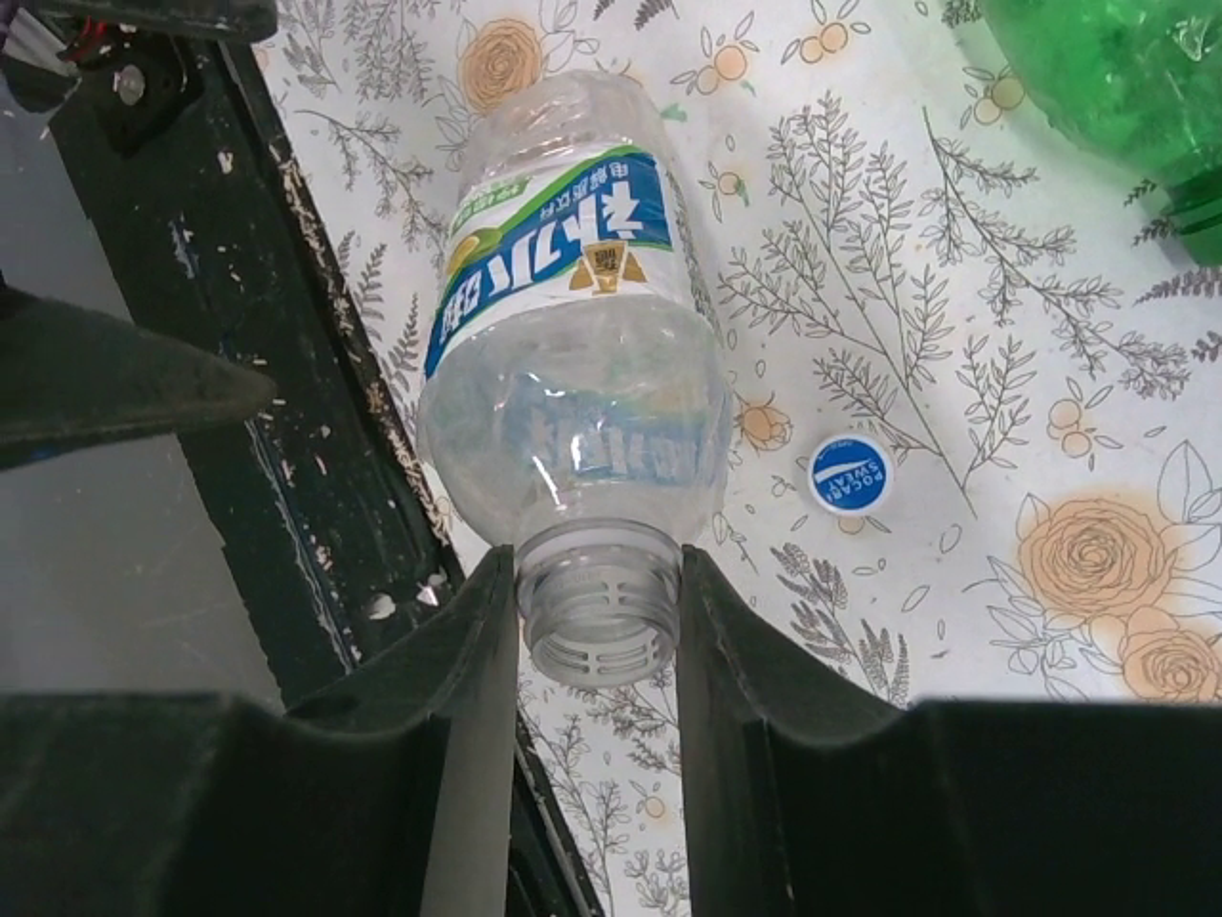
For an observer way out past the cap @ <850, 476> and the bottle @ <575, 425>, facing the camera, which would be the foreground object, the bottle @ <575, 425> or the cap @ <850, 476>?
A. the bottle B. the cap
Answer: B
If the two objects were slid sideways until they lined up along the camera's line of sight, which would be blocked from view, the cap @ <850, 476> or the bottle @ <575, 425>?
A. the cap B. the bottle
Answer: A
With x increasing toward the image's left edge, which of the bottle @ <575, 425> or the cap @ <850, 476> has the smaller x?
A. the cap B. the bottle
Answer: A
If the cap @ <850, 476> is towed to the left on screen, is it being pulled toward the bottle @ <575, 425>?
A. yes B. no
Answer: A
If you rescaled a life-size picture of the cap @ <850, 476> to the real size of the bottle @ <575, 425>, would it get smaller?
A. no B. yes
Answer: A
